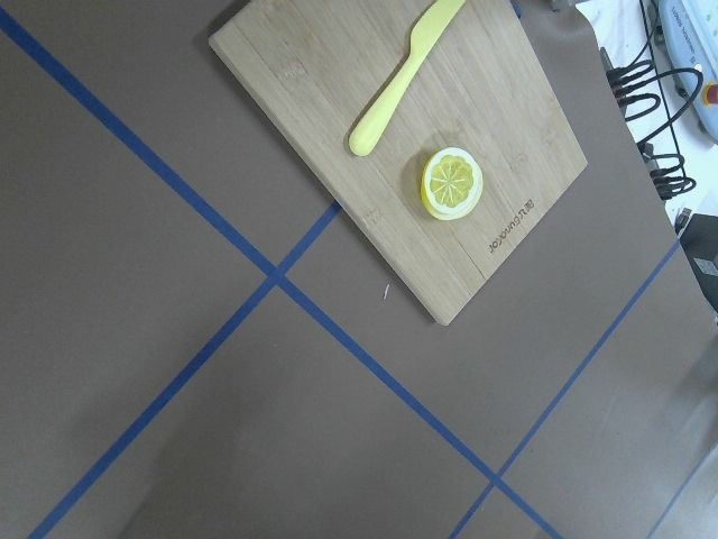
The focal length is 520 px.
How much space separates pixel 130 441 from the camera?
417 millimetres

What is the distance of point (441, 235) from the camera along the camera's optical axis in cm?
49.5

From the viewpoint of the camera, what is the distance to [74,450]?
1.304ft

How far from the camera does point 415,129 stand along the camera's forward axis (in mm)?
455

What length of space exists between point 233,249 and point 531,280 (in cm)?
33.7

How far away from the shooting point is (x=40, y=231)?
354mm

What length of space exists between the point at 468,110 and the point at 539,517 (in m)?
0.540

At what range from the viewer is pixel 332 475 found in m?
0.518

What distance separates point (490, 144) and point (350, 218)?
0.516ft

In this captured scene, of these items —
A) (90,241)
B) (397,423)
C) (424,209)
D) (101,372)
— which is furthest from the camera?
(397,423)

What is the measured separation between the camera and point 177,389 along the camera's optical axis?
0.424 metres

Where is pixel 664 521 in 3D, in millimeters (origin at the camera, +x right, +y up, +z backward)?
(508, -414, -863)

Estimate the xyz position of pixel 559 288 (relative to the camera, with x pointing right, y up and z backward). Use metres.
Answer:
(0.233, -0.018, -0.610)

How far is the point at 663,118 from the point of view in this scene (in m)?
0.727

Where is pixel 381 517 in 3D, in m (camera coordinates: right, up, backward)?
(0.024, -0.263, -0.562)

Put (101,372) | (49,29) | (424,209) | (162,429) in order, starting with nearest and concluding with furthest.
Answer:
(49,29)
(101,372)
(162,429)
(424,209)

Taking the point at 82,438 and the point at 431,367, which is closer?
the point at 82,438

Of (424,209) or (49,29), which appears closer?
(49,29)

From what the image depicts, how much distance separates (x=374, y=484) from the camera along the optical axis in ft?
1.792

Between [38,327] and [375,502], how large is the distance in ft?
1.207

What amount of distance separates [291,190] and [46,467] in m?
0.282

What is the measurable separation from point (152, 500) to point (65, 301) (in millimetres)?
185
